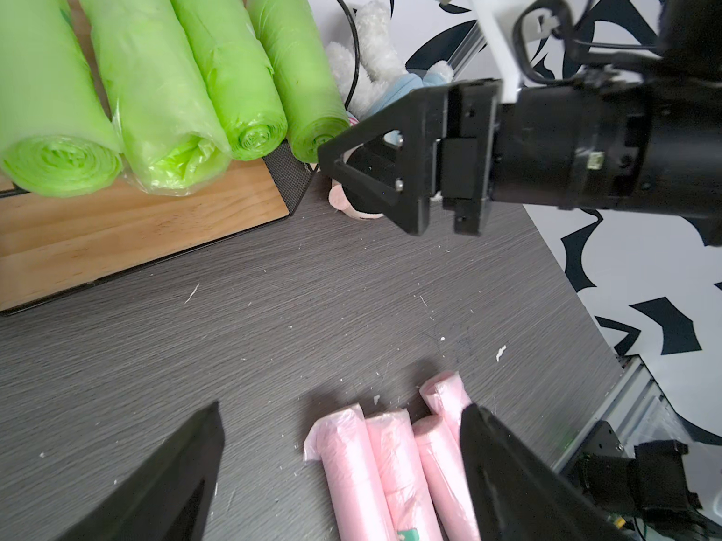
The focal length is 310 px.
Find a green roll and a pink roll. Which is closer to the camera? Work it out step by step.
Green roll: at (54, 141), depth ≈ 14.3 cm
Pink roll: at (394, 446), depth ≈ 31.7 cm
Depths: 14.3 < 31.7
Answer: green roll
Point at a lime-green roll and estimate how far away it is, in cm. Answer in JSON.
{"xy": [229, 54], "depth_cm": 20.0}
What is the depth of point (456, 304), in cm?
48.7
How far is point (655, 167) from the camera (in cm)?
12.8
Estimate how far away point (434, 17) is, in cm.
63.7
